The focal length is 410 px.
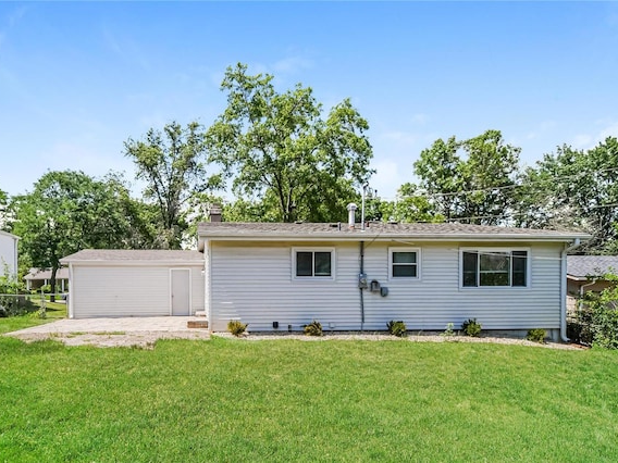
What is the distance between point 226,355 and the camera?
8.45 meters

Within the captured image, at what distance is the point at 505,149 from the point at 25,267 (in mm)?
40141

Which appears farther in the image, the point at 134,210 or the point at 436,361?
the point at 134,210

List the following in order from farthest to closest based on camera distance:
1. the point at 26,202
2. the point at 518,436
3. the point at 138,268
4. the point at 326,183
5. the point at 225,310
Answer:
the point at 26,202, the point at 326,183, the point at 138,268, the point at 225,310, the point at 518,436

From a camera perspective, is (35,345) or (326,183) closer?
(35,345)

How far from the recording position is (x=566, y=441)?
4865mm

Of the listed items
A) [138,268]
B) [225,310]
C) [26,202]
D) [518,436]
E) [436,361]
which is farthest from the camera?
[26,202]

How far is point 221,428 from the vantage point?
499 centimetres

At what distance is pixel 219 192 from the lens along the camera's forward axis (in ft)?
94.5

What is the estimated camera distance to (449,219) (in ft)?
107

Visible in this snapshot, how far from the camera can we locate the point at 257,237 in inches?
439

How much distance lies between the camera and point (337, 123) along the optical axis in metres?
26.1

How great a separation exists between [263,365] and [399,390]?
8.56 ft

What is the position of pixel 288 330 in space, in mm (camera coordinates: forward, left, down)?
(11642, 568, 2825)

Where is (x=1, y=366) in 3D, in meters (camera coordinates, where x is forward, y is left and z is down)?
(7.58, 5.62, 2.48)

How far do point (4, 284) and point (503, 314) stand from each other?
63.3 feet

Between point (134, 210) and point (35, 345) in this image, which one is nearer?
point (35, 345)

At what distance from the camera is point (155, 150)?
29511 mm

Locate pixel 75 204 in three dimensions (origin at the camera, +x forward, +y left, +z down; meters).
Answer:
(28.71, 16.22, -1.86)

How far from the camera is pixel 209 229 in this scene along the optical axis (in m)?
11.9

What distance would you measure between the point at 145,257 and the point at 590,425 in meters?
15.9

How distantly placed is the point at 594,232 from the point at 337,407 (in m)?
33.1

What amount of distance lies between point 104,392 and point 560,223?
1343 inches
